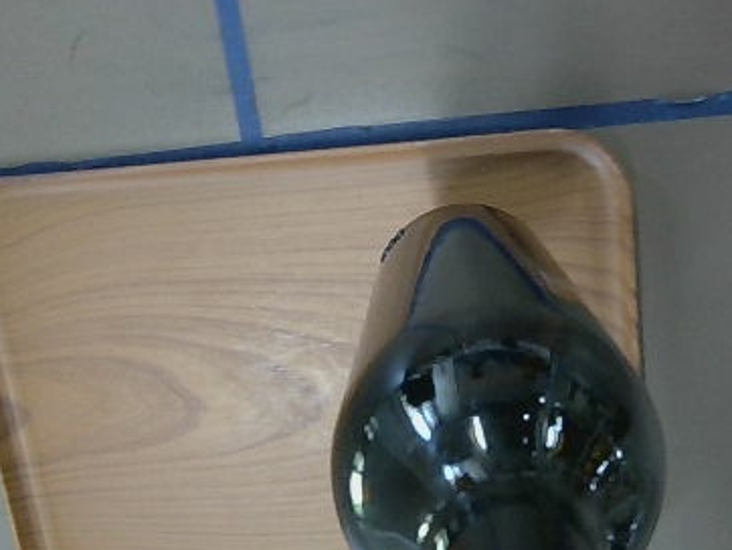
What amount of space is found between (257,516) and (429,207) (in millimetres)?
177

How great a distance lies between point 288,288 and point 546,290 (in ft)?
0.723

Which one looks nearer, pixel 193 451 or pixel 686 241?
pixel 686 241

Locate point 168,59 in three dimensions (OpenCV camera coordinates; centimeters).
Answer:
(-8.4, -9.3, 42.1)

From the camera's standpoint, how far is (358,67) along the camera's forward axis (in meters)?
0.410

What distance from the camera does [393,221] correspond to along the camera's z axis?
1.384 ft

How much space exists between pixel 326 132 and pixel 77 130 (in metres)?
0.111

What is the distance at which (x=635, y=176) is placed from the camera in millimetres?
404

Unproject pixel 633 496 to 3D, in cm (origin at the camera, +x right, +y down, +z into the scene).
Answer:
(5.5, 4.6, 18.8)

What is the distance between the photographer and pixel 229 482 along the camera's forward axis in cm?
46.4

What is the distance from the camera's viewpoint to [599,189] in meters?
0.404

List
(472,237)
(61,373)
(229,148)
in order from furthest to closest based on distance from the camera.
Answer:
(61,373) > (229,148) > (472,237)

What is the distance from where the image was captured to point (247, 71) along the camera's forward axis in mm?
417

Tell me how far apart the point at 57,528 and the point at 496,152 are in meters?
0.288

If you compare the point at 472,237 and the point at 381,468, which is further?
the point at 472,237

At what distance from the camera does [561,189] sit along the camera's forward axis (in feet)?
1.337

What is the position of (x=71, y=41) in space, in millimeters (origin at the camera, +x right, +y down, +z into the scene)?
(-126, -101, 425)

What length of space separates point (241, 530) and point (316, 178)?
18.1 cm

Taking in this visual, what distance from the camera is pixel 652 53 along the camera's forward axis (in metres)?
0.392

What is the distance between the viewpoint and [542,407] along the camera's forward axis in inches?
7.18

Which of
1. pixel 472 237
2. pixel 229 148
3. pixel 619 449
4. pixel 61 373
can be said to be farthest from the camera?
pixel 61 373

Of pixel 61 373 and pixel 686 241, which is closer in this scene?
pixel 686 241

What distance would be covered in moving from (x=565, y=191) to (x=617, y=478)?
0.782ft
